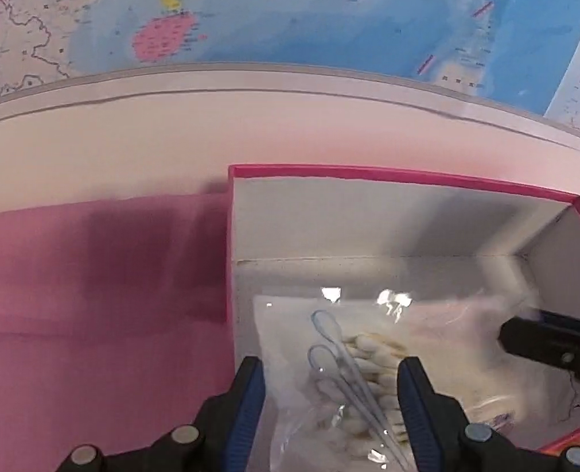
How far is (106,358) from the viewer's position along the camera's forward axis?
0.713ft

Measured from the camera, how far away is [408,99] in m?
0.21

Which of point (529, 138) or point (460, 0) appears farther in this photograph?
point (529, 138)

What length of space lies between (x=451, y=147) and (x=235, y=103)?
0.16m

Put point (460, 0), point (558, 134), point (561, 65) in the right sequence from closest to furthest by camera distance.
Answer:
point (460, 0)
point (561, 65)
point (558, 134)

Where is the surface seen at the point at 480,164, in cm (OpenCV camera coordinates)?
(15.1, -6.2, 25.2)

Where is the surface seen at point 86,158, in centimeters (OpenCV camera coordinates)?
(-14.9, -6.0, 22.4)

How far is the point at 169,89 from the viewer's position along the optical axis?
197mm

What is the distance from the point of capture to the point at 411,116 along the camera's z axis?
0.22 m

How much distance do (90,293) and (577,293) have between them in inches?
15.86

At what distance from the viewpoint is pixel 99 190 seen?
246mm

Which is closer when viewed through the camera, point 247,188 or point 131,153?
point 247,188

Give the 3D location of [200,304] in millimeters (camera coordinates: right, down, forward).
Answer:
(-68, 49, 256)

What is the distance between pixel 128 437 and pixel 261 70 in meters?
0.24

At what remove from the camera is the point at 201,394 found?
8.18 inches

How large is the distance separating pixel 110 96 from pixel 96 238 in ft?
0.34

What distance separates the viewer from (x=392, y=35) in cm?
17.8

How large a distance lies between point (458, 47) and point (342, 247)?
0.17 meters

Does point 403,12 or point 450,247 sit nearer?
point 403,12

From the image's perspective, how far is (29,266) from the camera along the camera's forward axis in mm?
233

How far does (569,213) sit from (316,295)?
230 mm

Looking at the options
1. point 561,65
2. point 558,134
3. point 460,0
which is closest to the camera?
point 460,0

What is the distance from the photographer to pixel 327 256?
268 mm
